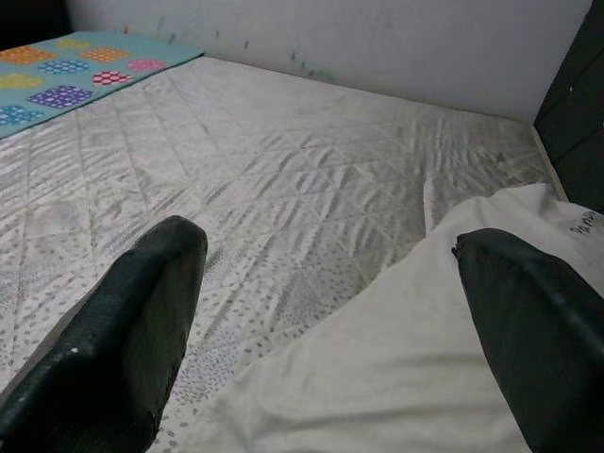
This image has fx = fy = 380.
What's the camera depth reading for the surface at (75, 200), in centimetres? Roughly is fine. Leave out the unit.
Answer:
70
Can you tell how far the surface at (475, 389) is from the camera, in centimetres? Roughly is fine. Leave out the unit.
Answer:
31
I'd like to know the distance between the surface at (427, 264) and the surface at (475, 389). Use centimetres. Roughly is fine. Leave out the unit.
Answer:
18
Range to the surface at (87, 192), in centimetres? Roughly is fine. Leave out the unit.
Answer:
72
